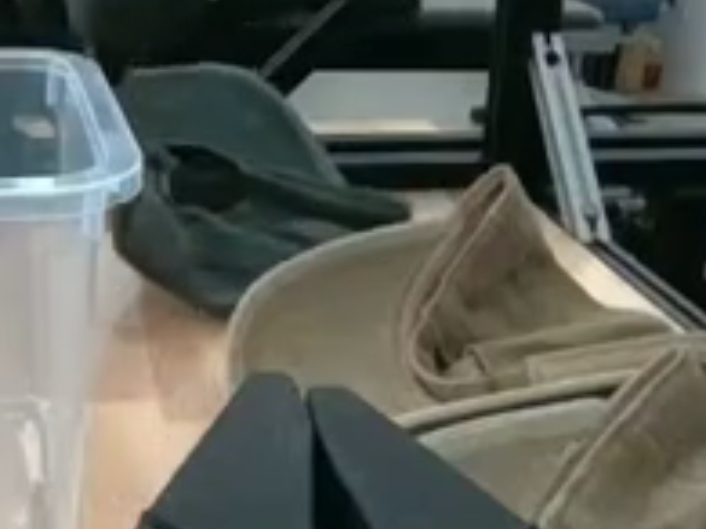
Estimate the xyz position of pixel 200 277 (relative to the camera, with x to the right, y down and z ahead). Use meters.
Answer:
(-0.073, 0.006, 0.550)

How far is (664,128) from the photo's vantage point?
0.916 m

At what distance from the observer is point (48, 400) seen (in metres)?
0.345

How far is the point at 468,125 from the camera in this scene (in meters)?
0.911

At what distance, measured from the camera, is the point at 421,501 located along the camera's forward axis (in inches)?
3.19

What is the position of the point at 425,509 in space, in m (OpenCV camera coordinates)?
(0.005, 0.016, 0.080)

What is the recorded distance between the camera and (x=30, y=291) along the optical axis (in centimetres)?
33.0

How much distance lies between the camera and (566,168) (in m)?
0.793

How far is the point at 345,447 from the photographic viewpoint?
0.090 metres

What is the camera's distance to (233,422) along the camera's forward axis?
3.71 inches

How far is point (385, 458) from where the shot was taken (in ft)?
0.290
